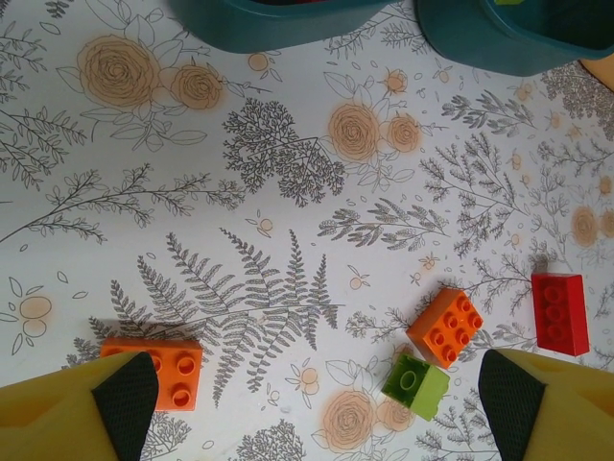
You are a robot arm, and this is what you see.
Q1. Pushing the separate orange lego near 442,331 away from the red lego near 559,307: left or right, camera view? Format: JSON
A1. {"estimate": "left"}

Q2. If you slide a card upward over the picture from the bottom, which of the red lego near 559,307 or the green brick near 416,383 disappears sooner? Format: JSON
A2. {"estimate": "the green brick"}

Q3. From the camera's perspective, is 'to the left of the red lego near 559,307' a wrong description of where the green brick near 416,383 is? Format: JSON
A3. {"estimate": "no"}

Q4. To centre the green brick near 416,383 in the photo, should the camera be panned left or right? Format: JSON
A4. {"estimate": "right"}

